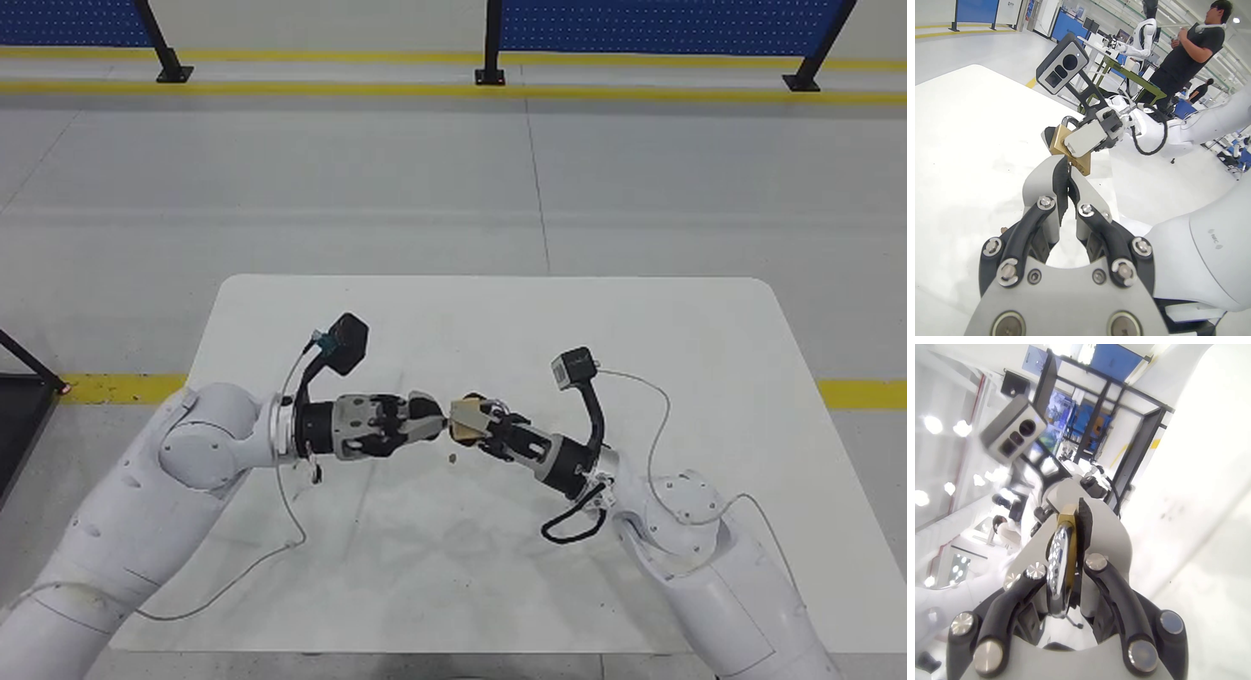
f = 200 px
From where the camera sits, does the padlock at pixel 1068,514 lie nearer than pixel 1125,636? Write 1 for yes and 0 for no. 0
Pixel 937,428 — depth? Its depth is about 4016 mm.
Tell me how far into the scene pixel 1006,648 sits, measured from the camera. I'd estimate 59 mm.
